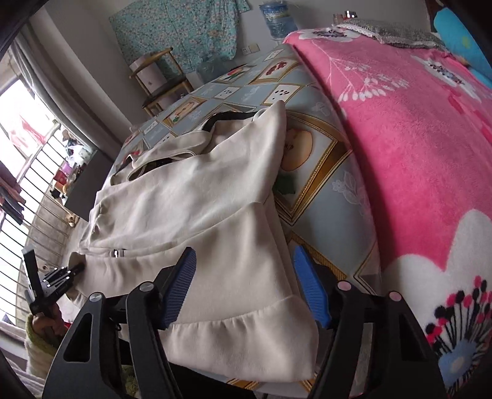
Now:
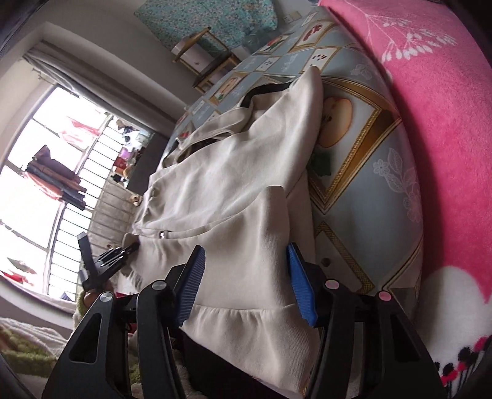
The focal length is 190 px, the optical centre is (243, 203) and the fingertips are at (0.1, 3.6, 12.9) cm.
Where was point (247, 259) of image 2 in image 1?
[228, 269]
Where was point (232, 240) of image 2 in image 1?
[207, 253]
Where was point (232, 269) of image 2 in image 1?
[210, 282]
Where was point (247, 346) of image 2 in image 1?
[241, 352]
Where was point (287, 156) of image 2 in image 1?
[255, 177]
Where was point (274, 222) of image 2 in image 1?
[263, 231]
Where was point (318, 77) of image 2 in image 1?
[284, 110]
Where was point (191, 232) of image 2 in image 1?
[155, 248]
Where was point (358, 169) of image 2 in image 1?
[319, 188]
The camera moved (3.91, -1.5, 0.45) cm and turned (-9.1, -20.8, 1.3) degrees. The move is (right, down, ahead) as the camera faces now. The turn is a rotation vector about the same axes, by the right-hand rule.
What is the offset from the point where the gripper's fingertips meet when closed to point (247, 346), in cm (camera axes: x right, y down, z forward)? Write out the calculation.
Match in image 1: (241, 352)
Lens distortion: noticeable, but triangulation still works here
Without the rotation = (241, 352) rotated by (9.1, 20.8, -1.3) degrees = (312, 315)
Shift in x = 312 − 247 = 65 px
Pixels from centre = 312 − 243 = 69 px
Depth = (focal length × move right − pixels from centre × move ahead) / shift = (190 × 3.91 − 69 × 0.45) / 65 = (742.9 − 31.05) / 65 = 711.85 / 65 = 11.0 cm
Right of the camera ≈ 0.3 cm
Down from the camera ≈ 10.6 cm
Offset = (right, down, depth) − fingertips = (0.3, 10.6, 11.0) − (0.1, 3.6, 12.9) = (0.2, 7.0, -1.9) cm
If I closed now, would that point be between the fingertips? no
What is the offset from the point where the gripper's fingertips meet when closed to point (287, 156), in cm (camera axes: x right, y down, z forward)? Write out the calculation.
Match in image 1: (255, 177)
Lens distortion: small
Without the rotation = (255, 177) rotated by (9.1, 20.8, -1.3) degrees = (330, 140)
Shift in x = 330 − 287 = 43 px
Pixels from centre = 330 − 243 = 87 px
Depth = (focal length × move right − pixels from centre × move ahead) / shift = (190 × 3.91 − 87 × 0.45) / 43 = (742.9 − 39.15) / 43 = 703.75 / 43 = 16.4 cm
Right of the camera ≈ 3.9 cm
Down from the camera ≈ -4.2 cm
Offset = (right, down, depth) − fingertips = (3.9, -4.2, 16.4) − (0.1, 3.6, 12.9) = (3.8, -7.8, 3.5) cm
If I closed now, would that point be between the fingertips? no
